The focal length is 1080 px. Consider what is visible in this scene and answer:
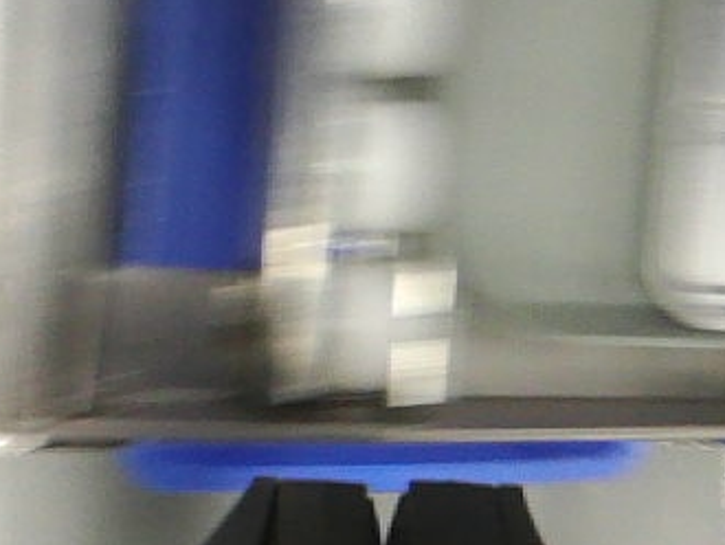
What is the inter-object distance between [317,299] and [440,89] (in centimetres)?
6.4

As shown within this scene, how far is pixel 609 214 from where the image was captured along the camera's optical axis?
285mm

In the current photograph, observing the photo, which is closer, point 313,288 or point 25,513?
point 313,288

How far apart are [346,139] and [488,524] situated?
17.4 cm

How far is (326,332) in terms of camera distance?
0.894 ft

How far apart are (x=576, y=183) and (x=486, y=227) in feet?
0.09

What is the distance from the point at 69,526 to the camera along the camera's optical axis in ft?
2.98

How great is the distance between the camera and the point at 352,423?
28.3cm

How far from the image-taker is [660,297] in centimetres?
27.7

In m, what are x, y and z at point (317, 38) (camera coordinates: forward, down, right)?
(0.267, -0.057, -0.011)

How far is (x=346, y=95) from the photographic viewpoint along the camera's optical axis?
0.27m

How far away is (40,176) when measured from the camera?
26.6 centimetres

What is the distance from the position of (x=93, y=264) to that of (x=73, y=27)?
0.06 meters

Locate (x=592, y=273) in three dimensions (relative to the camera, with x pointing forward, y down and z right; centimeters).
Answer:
(28.3, 0.0, 6.1)

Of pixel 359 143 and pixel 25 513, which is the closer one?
pixel 359 143

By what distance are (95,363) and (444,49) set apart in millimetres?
121

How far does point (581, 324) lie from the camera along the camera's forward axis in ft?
0.92

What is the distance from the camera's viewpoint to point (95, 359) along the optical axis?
27.2cm

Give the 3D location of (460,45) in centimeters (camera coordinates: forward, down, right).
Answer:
(28.3, -5.9, 2.5)

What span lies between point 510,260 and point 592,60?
5.7 centimetres
